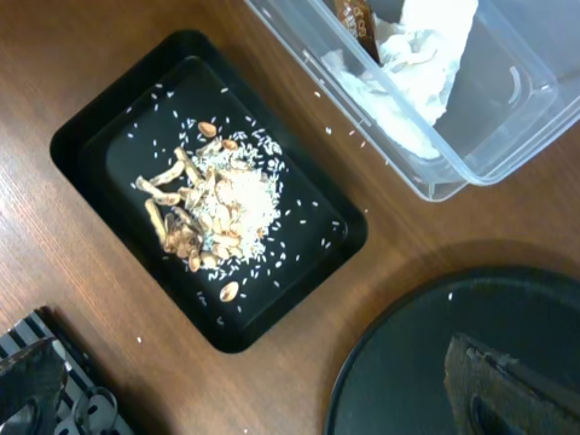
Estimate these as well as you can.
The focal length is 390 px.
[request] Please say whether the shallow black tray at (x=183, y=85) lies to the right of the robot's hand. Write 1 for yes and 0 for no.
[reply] 0
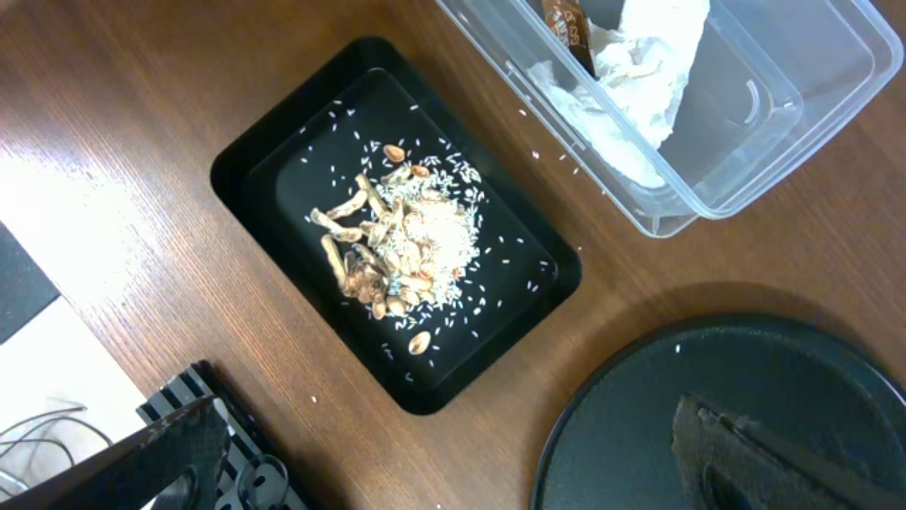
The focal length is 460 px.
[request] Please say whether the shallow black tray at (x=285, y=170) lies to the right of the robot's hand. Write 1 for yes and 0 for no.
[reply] 0
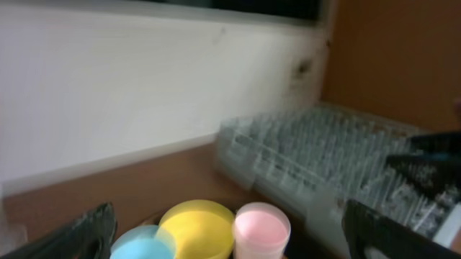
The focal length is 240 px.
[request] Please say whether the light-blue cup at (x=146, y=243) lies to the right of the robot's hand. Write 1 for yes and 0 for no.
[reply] 0
